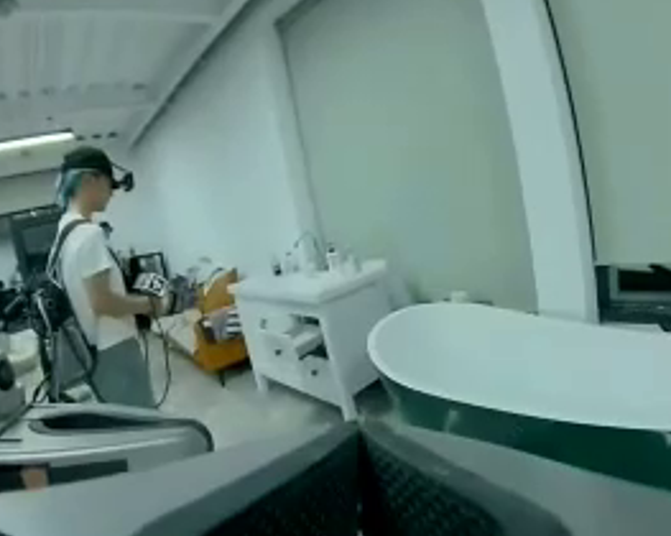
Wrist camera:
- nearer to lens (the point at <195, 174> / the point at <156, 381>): the point at <156, 381>
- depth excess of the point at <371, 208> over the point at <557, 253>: 0.86 m
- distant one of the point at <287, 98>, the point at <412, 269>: the point at <287, 98>
